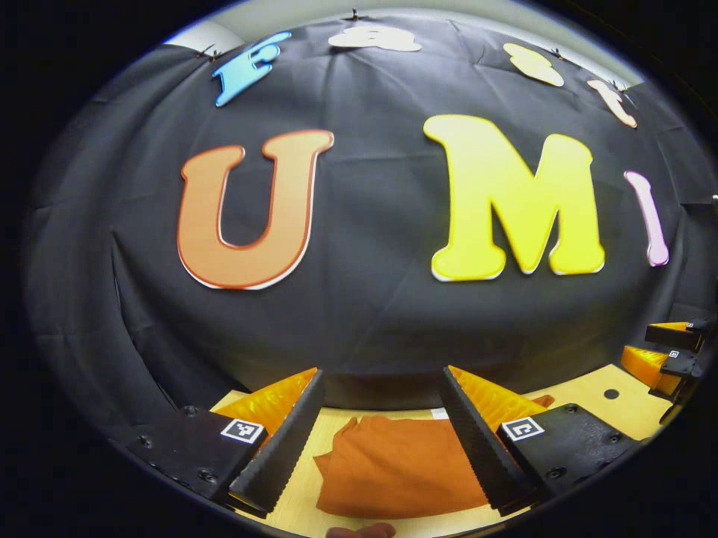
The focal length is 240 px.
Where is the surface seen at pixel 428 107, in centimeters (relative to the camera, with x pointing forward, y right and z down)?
(31.9, 11.2, -32.8)

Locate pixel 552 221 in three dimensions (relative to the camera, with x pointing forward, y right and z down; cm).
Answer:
(29.8, 32.0, -9.5)

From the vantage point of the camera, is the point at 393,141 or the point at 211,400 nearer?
the point at 393,141

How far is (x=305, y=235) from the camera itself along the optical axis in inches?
14.23

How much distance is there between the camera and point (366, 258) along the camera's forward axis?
1.157ft

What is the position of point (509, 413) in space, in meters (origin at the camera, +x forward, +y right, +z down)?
(0.067, 0.060, 0.069)

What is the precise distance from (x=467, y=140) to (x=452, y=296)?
0.294 meters

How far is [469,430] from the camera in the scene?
0.072 meters

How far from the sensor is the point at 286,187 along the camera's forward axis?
367 millimetres

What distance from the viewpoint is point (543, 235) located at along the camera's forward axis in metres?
0.305

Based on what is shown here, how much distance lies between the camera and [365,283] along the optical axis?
35.4 cm

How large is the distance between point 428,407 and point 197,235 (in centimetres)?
60.9

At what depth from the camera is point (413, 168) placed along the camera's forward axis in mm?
336

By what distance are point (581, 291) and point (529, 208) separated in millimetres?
194

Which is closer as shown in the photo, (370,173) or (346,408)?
(370,173)

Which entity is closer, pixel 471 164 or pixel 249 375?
pixel 471 164

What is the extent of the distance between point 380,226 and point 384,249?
40 millimetres

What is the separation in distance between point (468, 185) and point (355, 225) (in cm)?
18.9

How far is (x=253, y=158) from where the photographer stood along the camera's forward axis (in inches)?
14.80

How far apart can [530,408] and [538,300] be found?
328 mm

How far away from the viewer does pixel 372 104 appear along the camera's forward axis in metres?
0.338
